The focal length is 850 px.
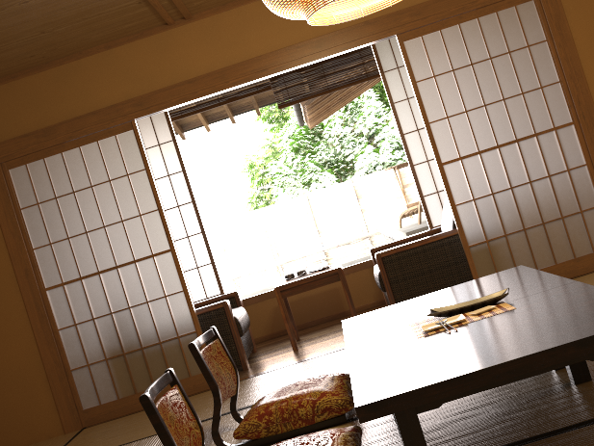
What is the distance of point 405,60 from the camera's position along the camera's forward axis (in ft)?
19.1

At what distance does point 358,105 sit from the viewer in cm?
1874

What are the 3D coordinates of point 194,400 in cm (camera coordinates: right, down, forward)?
(-68, 117, 567)

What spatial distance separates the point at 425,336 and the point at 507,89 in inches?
287

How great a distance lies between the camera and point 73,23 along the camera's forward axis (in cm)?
520

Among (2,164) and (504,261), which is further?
(504,261)

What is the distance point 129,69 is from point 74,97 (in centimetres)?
43

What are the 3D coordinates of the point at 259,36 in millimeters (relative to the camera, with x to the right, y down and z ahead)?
(-259, -1285, 5847)

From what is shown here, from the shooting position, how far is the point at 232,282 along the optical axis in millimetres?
11882

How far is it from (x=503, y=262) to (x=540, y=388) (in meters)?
5.44

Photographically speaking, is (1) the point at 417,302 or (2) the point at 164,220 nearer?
(1) the point at 417,302

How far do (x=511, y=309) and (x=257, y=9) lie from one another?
3274 mm

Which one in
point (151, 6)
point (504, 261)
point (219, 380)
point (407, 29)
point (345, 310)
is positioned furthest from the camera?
point (504, 261)

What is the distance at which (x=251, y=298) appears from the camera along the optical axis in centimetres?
756

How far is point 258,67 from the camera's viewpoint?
5.83 m

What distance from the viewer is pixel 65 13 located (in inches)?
196

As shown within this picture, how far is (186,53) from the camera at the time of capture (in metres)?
5.86

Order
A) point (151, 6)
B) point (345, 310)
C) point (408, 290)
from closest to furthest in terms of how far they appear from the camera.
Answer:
point (151, 6), point (408, 290), point (345, 310)

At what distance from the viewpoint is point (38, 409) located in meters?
5.94

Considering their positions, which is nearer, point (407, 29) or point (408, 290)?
point (407, 29)

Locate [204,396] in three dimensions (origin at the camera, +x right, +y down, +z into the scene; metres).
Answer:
(-0.62, 1.15, 5.69)

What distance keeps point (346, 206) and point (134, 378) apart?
5.65 metres

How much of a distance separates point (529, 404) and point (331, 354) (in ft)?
8.34
